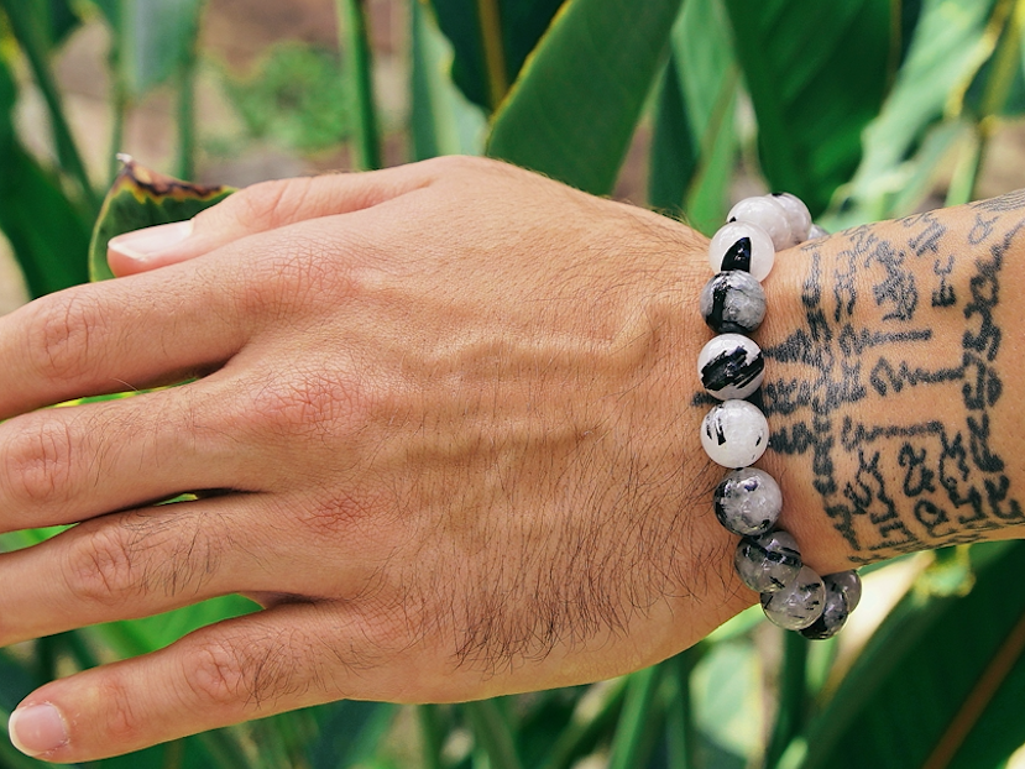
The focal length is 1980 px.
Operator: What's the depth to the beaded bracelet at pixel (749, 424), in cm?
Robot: Depth: 39.8 cm.
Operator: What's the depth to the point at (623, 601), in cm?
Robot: Depth: 40.8 cm.
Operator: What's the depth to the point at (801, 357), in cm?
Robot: Depth: 41.2 cm.
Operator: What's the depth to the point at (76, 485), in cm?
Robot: Depth: 38.0 cm.
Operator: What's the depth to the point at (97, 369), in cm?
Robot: Depth: 38.7 cm.
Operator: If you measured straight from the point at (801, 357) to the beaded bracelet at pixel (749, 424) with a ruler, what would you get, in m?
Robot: roughly 0.022 m
